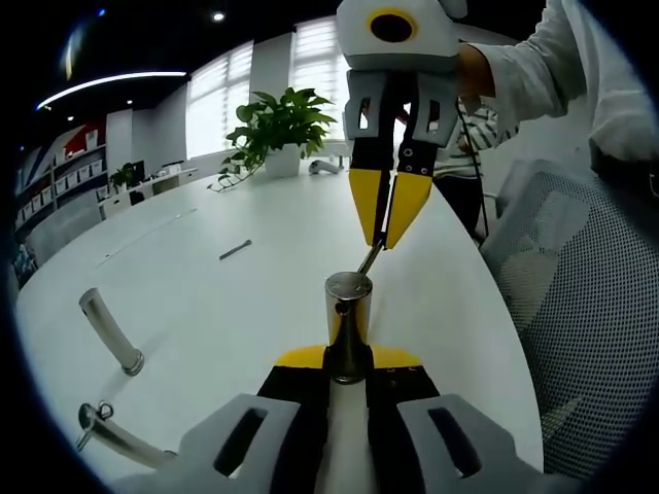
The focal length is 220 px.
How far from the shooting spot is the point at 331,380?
0.11 metres

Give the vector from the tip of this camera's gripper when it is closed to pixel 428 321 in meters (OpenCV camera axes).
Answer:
(0.063, -0.004, 0.039)

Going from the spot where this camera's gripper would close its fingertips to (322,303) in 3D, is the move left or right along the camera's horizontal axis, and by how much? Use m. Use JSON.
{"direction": "left", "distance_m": 0.021}

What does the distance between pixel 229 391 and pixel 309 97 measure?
0.86m

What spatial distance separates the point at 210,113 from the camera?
260.1 cm

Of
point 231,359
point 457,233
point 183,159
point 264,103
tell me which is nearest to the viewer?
point 231,359

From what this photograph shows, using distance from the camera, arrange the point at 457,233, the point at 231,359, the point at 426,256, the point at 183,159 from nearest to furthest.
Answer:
1. the point at 231,359
2. the point at 426,256
3. the point at 457,233
4. the point at 183,159

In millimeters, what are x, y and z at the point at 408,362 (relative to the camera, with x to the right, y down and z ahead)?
(29, 49, 85)

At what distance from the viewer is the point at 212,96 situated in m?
2.45

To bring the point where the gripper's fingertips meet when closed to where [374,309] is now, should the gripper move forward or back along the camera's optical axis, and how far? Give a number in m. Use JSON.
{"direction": "forward", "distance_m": 0.054}

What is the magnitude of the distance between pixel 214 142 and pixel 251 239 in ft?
12.16

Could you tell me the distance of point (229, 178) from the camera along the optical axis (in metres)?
0.77

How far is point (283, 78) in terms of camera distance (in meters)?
2.05

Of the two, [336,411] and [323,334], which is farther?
[323,334]

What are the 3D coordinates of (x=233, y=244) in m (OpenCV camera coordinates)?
(-0.149, -0.010, 0.267)

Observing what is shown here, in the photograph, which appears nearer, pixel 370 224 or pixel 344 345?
pixel 344 345

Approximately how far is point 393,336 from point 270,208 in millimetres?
354

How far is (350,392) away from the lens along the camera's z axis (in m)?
0.10

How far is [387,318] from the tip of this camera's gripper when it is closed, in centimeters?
5.4

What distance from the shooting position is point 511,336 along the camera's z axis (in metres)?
0.13

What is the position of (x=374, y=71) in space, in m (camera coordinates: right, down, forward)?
(0.022, -0.128, 0.115)

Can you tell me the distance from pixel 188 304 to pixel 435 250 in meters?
0.28

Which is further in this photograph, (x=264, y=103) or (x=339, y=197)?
(x=264, y=103)

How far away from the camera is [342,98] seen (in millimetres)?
2040

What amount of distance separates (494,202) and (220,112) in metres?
3.84

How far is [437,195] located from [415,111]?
1.686 ft

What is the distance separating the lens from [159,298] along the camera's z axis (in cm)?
15.8
